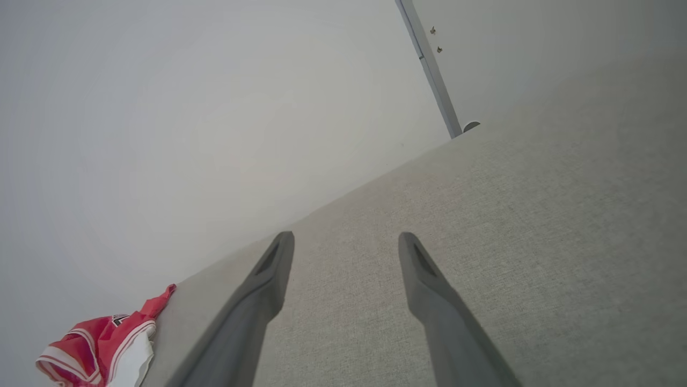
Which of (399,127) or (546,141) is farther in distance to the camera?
(399,127)

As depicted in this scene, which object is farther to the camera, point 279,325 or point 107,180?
point 107,180

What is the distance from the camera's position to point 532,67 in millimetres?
566

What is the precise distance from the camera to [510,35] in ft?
1.76

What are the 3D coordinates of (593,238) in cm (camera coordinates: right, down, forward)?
(17.9, 3.1, 18.3)

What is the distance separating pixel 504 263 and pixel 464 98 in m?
0.51

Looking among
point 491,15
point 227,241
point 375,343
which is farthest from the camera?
point 227,241

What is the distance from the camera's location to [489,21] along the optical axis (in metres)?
0.53

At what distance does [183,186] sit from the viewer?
635mm

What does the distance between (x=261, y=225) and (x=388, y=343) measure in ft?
1.80

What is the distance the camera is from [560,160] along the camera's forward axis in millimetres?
251

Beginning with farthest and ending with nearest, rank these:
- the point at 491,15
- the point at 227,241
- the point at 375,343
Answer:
the point at 227,241 → the point at 491,15 → the point at 375,343

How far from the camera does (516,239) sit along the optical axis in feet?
0.70

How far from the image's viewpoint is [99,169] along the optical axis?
0.61 m

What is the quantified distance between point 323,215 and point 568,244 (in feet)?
1.01

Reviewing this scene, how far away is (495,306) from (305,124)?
489 mm

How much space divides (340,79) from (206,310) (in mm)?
472

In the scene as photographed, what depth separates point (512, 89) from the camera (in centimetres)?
58.9

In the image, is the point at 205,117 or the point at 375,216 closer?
the point at 375,216

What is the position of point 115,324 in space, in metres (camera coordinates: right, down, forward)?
(-0.397, 0.228, 0.452)

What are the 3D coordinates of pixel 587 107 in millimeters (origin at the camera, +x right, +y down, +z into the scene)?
(278, -98, 288)

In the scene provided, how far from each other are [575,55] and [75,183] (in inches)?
46.58

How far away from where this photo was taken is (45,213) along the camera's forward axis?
0.66 m
